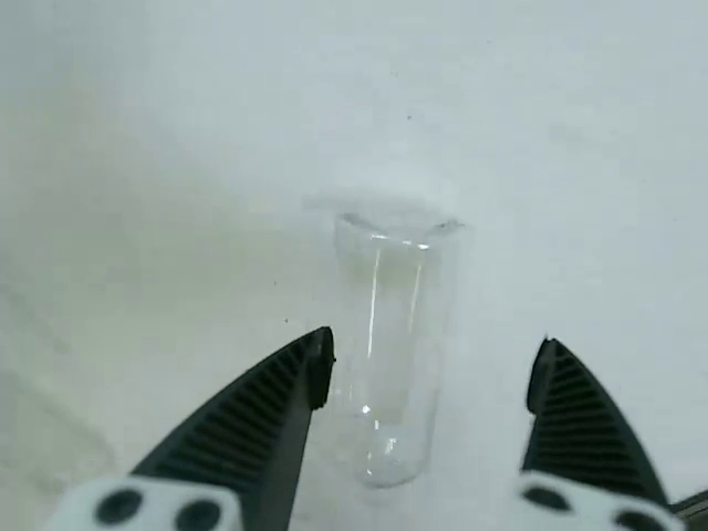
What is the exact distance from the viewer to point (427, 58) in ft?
0.485

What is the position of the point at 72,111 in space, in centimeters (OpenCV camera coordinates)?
(-9.0, -4.8, 15.6)

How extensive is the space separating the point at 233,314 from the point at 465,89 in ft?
0.356

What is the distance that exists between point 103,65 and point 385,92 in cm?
8.6

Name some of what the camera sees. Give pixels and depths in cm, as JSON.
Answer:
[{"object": "worktop", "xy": [167, 133], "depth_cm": 15.8}]

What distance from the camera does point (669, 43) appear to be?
146 mm

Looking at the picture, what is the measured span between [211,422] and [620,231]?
0.456ft

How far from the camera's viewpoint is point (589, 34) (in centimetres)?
14.5

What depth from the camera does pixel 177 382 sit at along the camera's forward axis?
189mm

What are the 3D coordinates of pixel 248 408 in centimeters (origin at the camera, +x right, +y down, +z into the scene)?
(-2.3, 2.9, 10.1)

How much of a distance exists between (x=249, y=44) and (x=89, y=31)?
0.048 meters

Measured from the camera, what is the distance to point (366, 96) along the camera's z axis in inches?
5.96

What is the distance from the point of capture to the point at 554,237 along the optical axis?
16.6cm

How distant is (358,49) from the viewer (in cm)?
14.8

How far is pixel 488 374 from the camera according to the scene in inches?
7.32
